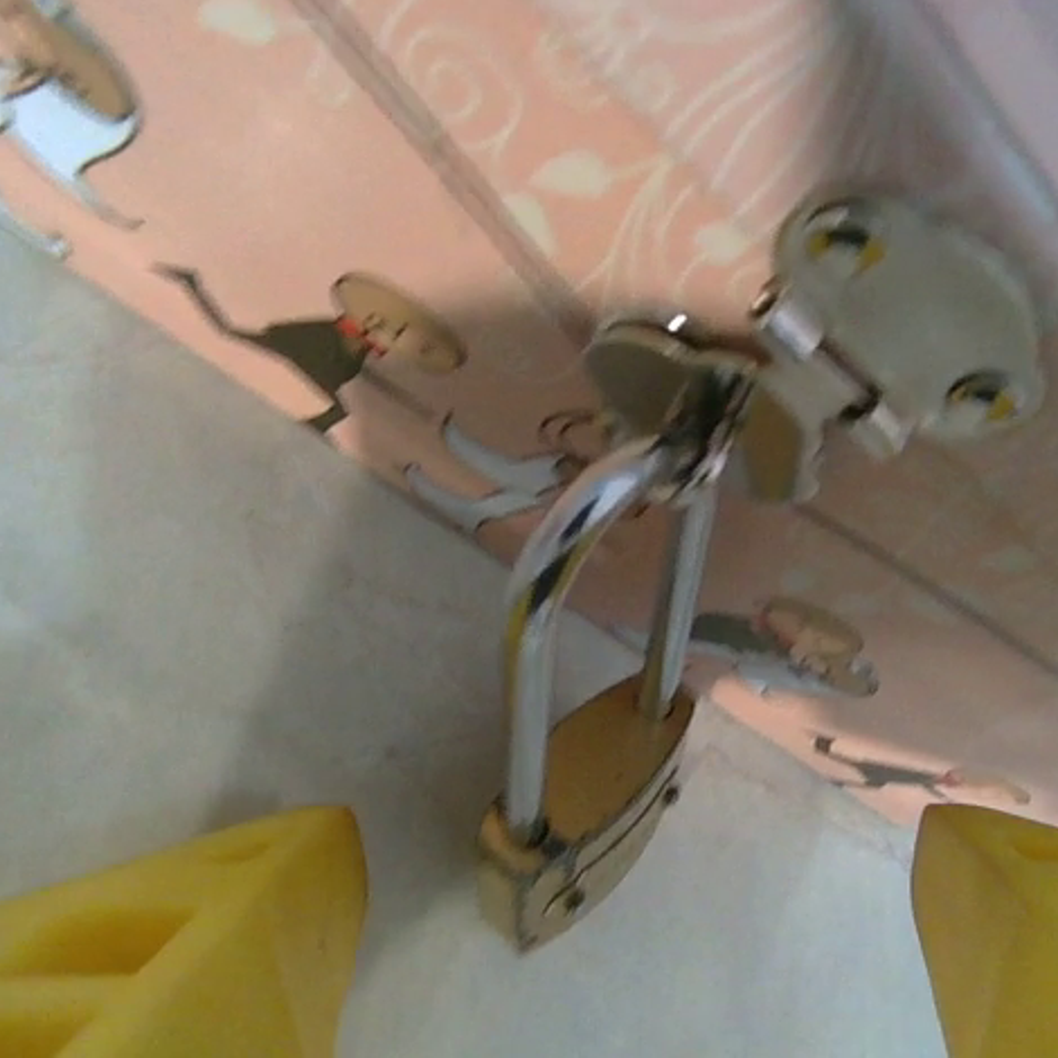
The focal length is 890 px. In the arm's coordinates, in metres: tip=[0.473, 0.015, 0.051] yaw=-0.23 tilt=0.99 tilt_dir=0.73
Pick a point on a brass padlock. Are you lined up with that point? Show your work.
Brass padlock: at (590, 786)
Going straight down, the gripper lands at: (608, 853)
Offset right in the picture: about -0.003 m
Offset up in the picture: about 0.007 m
Picture right, in the arm's axes = (cos(yaw), sin(yaw)) = (cos(-0.23), sin(-0.23)) = (0.974, -0.228)
Picture up, in the arm's axes = (-sin(yaw), cos(yaw)) = (0.228, 0.974)
Move = offset right * picture right + offset up * picture up = -0.003 * (0.974, -0.228) + 0.007 * (0.228, 0.974) = (-0.001, 0.008) m
Goal = tip + move = (0.473, 0.015) + (-0.001, 0.008) = (0.472, 0.023) m
Distance to move = sqrt((-0.001)^2 + 0.008^2) = 0.008 m
Lined up (within 0.02 m)? 0.008 < 0.02, so yes
